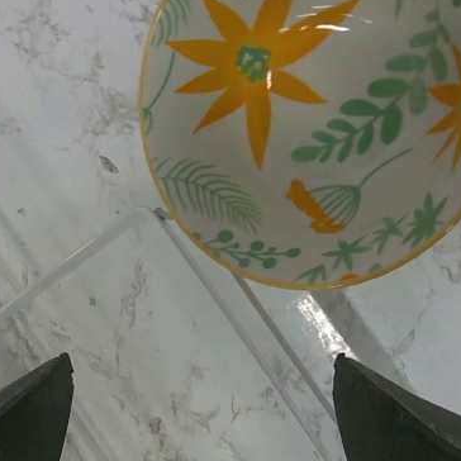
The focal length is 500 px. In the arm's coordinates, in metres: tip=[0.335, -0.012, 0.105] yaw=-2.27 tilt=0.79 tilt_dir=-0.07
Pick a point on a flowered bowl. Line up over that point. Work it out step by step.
Flowered bowl: at (324, 131)
Going straight down, the gripper lands at: (306, 300)
Gap right in the picture ≈ 0.009 m
Gap up in the picture ≈ 0.073 m
Picture right, in the arm's axes = (cos(yaw), sin(yaw)) = (cos(-2.27), sin(-2.27)) = (-0.644, -0.765)
Picture up, in the arm's axes = (-sin(yaw), cos(yaw)) = (0.765, -0.644)
Move = gap right * picture right + gap up * picture up = 0.009 * (-0.644, -0.765) + 0.073 * (0.765, -0.644) = (0.050, -0.054) m
Goal = tip + move = (0.335, -0.012) + (0.050, -0.054) = (0.385, -0.066) m
Length of the move = sqrt(0.050^2 + (-0.054)^2) = 0.074 m
Already lined up (within 0.02 m)? 0.074 >= 0.02, so no
